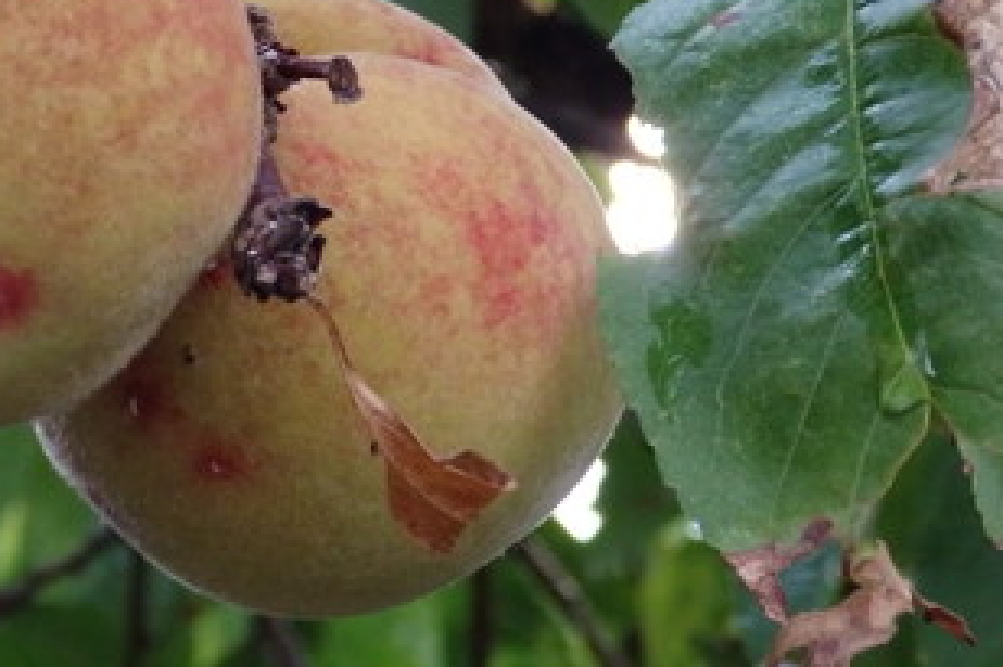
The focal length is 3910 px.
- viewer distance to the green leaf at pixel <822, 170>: 13 inches
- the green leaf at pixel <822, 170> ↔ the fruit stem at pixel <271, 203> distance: 2 inches
